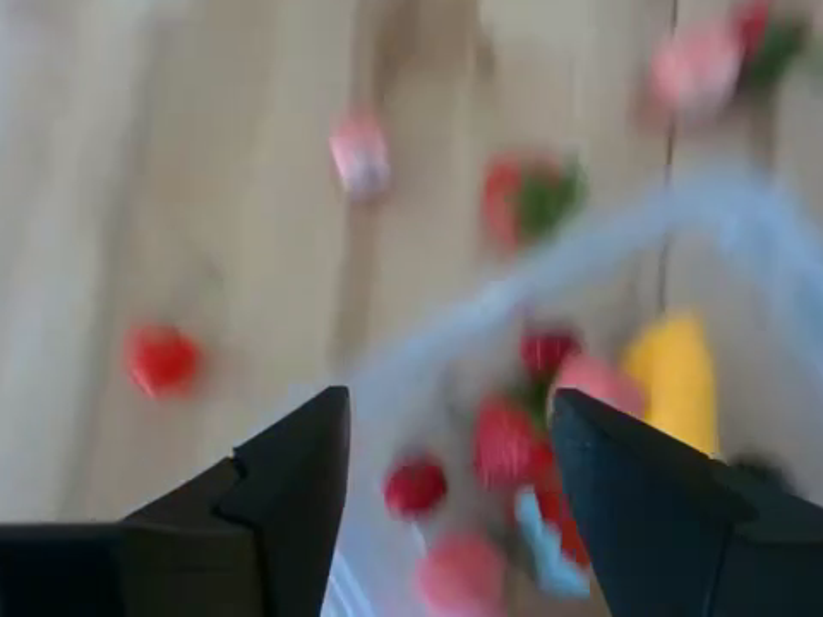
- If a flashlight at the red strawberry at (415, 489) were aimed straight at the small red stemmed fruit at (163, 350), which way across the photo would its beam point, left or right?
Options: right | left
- left
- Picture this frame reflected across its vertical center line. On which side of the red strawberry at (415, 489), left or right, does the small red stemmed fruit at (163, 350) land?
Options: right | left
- right
